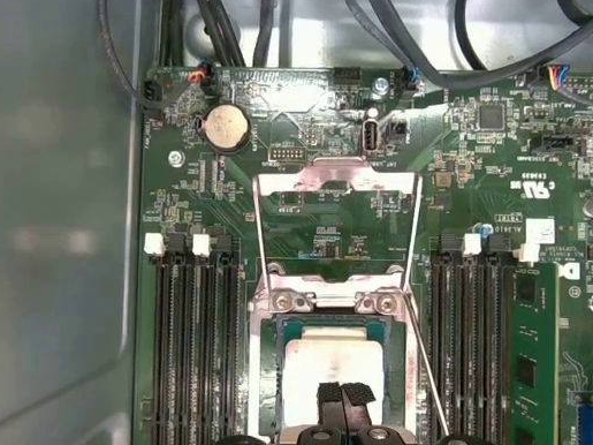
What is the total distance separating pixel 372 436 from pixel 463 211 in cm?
12.5

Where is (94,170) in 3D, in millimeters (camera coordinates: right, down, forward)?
(-77, -20, 178)

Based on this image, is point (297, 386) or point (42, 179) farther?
point (297, 386)

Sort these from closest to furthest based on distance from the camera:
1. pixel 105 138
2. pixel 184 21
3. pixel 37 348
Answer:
1. pixel 37 348
2. pixel 105 138
3. pixel 184 21

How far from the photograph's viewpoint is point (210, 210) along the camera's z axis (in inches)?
8.38

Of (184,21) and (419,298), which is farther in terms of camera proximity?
(184,21)

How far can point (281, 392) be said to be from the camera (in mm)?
202

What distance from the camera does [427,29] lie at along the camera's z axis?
0.745 feet

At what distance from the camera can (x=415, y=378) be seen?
0.20m

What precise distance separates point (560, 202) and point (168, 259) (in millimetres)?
179

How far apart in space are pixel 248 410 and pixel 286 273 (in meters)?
0.06

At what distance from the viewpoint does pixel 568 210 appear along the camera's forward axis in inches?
8.05

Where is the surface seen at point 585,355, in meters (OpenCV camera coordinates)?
(0.131, 0.060, 0.200)

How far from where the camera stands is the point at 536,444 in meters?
0.17

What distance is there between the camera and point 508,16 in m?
0.23

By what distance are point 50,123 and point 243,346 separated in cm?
11.9

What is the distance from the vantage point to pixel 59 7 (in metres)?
0.15

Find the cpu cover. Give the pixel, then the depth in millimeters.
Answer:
[335, 170], 163 millimeters
